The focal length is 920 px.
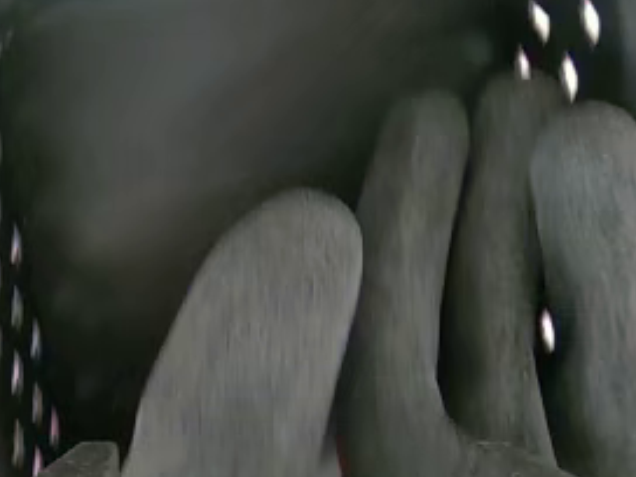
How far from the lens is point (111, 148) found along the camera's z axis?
20.7 centimetres

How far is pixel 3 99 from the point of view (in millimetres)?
198

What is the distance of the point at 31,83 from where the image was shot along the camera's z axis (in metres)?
0.20

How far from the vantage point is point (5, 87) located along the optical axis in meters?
0.20

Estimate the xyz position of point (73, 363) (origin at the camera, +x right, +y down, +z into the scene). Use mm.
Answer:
(-59, 30, 214)

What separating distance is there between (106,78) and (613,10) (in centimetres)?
10.3

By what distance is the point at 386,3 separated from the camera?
0.21 m

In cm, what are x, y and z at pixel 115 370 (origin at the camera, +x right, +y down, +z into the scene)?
(-4.9, 3.2, 21.6)

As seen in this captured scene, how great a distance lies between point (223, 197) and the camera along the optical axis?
214mm

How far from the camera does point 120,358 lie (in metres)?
0.22

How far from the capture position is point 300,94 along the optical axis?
21.2 centimetres

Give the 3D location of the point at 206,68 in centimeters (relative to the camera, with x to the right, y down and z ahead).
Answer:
(-2.5, -3.8, 20.7)

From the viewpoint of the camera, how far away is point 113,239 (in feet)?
0.69
